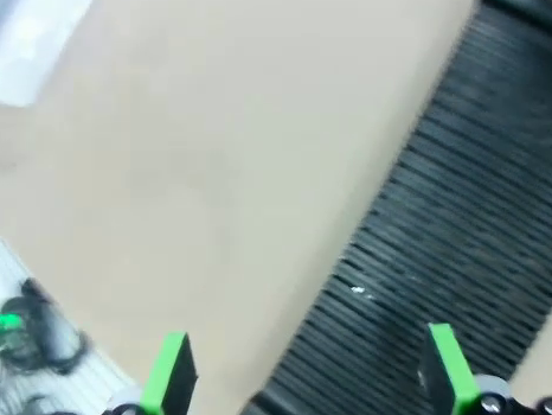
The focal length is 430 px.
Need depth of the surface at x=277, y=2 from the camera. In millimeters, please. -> 441 mm
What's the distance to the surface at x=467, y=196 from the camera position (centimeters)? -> 32.7 cm
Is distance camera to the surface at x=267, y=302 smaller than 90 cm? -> yep
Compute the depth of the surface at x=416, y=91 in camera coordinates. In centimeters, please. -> 37.5 cm
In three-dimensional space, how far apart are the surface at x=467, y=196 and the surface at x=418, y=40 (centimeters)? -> 16.4 cm
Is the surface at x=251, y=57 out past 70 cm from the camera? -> nope
